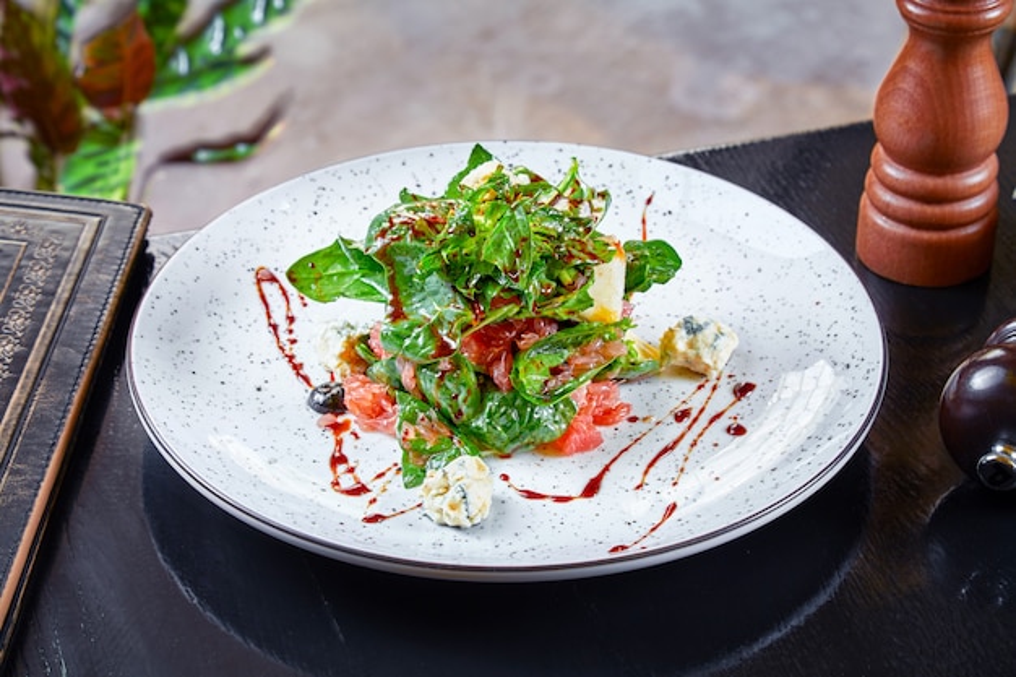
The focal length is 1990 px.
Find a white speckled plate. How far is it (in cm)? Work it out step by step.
Pixel: (635, 468)
Endpoints: (135, 383), (882, 377)
Size in the image = √((882 − 135)² + (383 − 377)²) = 747 px
Actual size ≈ 27.9 cm
Distance = focal length × actual size / size in the image = 1990 × 27.9 / 747 = 74.3 cm
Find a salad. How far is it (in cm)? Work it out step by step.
Pixel: (490, 317)
Endpoints: (335, 349), (679, 268)
Size in the image = √((679 − 335)² + (349 − 268)²) = 353 px
Actual size ≈ 13.1 cm
Distance = focal length × actual size / size in the image = 1990 × 13.1 / 353 = 73.8 cm
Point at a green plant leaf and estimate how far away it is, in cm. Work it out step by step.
Pixel: (229, 143)
Endpoints: (161, 161), (281, 124)
Size in the image = √((281 − 161)² + (161 − 124)²) = 126 px
Actual size ≈ 8.8 cm
Distance = focal length × actual size / size in the image = 1990 × 8.8 / 126 = 139.0 cm
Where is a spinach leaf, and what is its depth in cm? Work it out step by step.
Pixel: (422, 306)
Endpoints: (408, 242), (434, 359)
Size in the image = √((434 − 408)² + (359 − 242)²) = 120 px
Actual size ≈ 4.4 cm
Distance = focal length × actual size / size in the image = 1990 × 4.4 / 120 = 73.0 cm
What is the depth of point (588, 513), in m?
0.696
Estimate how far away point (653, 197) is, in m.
0.854
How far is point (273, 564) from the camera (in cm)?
70.0
